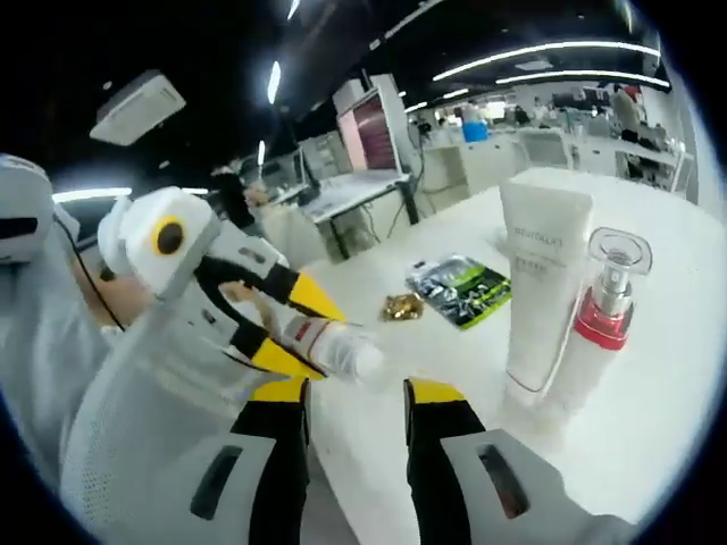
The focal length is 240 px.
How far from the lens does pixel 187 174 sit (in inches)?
145.80

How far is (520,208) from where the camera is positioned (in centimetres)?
10.7

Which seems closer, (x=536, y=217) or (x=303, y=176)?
(x=536, y=217)

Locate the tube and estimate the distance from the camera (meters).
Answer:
[541, 284], 0.110 meters

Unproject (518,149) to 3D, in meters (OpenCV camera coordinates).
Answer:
(1.491, -1.171, 1.663)

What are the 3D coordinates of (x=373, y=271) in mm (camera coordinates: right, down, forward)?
(29, -5, 487)

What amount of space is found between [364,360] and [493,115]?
5.67 meters

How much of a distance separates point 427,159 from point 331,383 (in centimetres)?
367.4

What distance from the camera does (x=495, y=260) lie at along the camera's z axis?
0.37 meters

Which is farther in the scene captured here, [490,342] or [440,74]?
[440,74]

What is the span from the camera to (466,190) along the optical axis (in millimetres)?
3149

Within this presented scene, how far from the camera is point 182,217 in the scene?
127 mm

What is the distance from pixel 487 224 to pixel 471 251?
0.429 feet

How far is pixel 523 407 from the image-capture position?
0.520ft

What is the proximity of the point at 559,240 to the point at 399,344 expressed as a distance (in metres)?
0.24

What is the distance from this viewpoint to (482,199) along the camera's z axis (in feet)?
2.11

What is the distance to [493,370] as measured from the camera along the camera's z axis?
0.684 feet

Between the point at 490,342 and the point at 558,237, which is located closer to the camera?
the point at 558,237
